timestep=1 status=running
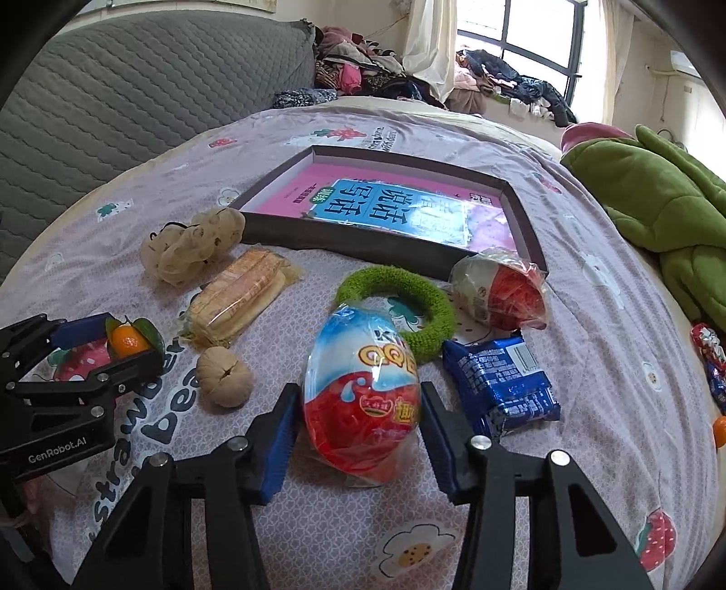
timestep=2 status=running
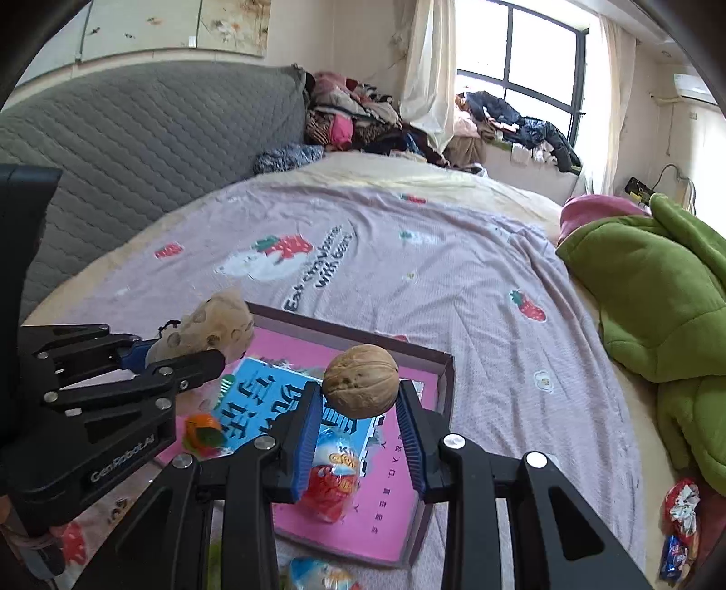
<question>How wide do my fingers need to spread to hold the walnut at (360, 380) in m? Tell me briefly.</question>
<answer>Roughly 0.033 m.</answer>
